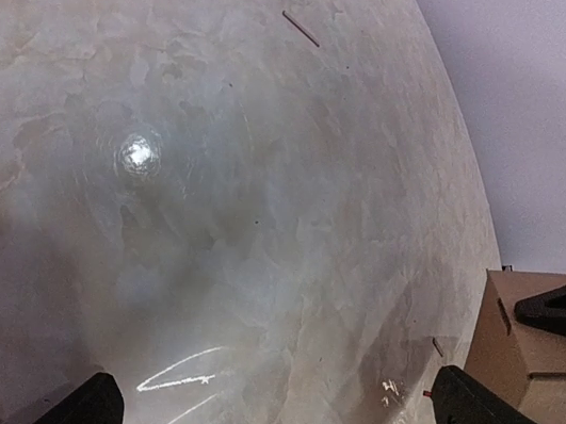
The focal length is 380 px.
The point at (352, 54) sits 26.7 cm from the camera.
Relative to the camera, the point at (357, 408) is deeper than the point at (29, 205) by 10.2 cm.
Between the point at (96, 178) and the point at (357, 408), the distance is 18.3 cm.
Looking through the camera, the point at (547, 125) is about 50.5 cm away.
The distance between the lens and the point at (211, 374) is 13.2 cm.
The distance from the camera to the point at (96, 178) is 11.3 cm.
From the viewpoint of this photo, the point at (423, 61) is 41.9 cm away.
Going straight from the point at (29, 205) to the point at (547, 125) covers 67.2 cm.
